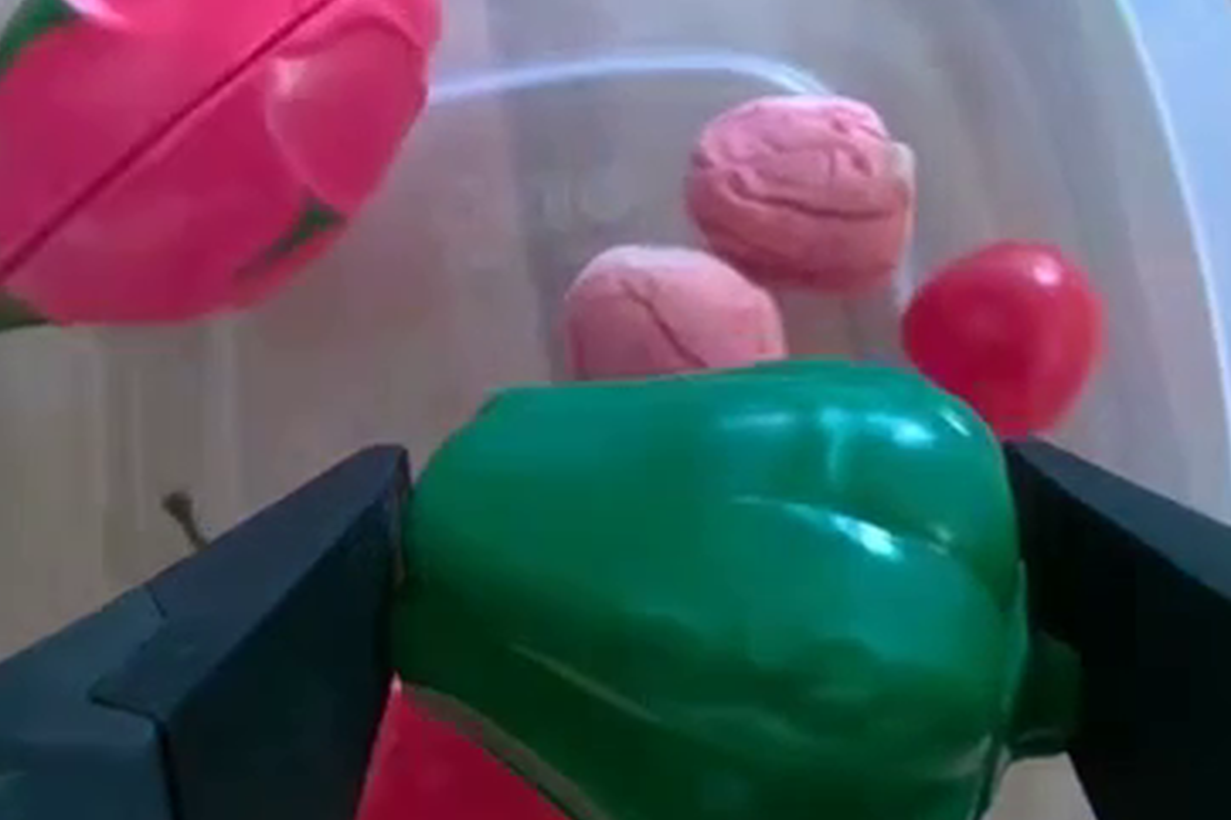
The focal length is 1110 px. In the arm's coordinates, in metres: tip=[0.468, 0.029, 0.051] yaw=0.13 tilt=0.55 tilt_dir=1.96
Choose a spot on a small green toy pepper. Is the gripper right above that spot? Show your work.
Small green toy pepper: pixel (715, 617)
Spot straight below the gripper: (708, 493)
Offset right in the picture ≈ 0.003 m
Offset up in the picture ≈ -0.009 m
Picture right, in the arm's axes = (cos(yaw), sin(yaw)) = (cos(0.13), sin(0.13)) = (0.992, 0.130)
Picture up, in the arm's axes = (-sin(yaw), cos(yaw)) = (-0.130, 0.992)
Move = offset right * picture right + offset up * picture up = 0.003 * (0.992, 0.130) + (-0.009) * (-0.130, 0.992) = (0.004, -0.009) m
New position = tip + move = (0.468, 0.029) + (0.004, -0.009) = (0.472, 0.020) m
Length of the move = sqrt(0.004^2 + (-0.009)^2) = 0.010 m
Lined up (within 0.02 m)? 0.010 < 0.02, so yes
